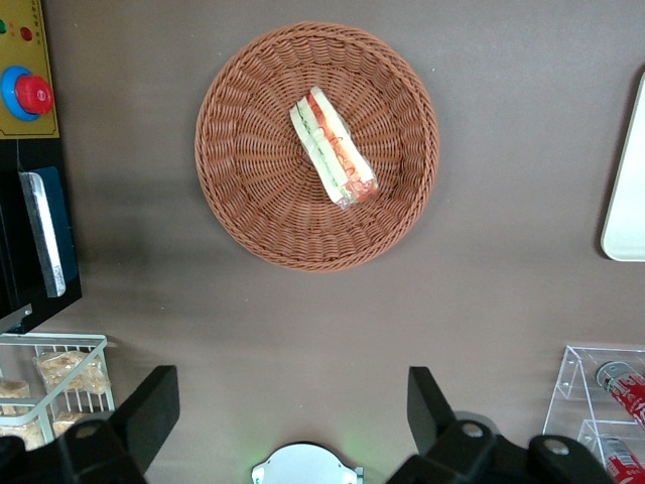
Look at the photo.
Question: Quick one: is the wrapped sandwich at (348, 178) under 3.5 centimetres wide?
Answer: no

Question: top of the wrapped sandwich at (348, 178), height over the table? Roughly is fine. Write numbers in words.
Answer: thirteen centimetres

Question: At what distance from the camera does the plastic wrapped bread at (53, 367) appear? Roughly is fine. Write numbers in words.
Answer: sixty-one centimetres

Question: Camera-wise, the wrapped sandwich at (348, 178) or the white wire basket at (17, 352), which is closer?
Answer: the wrapped sandwich

